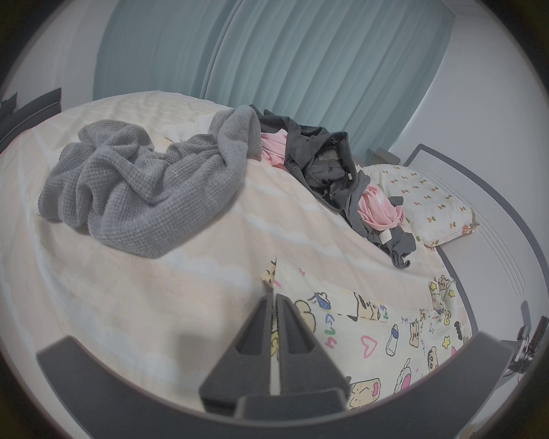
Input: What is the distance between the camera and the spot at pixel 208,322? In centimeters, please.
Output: Somewhere near 7.9 cm.
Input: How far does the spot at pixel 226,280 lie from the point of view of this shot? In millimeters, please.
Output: About 105 mm from the camera.
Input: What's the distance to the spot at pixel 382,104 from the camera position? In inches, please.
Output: Maybe 34.0 in.
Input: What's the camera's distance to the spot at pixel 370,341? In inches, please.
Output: Around 3.6 in.
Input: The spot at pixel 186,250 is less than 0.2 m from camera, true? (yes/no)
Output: yes
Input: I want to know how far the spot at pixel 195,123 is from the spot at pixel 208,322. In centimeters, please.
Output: That's roughly 29.1 cm.
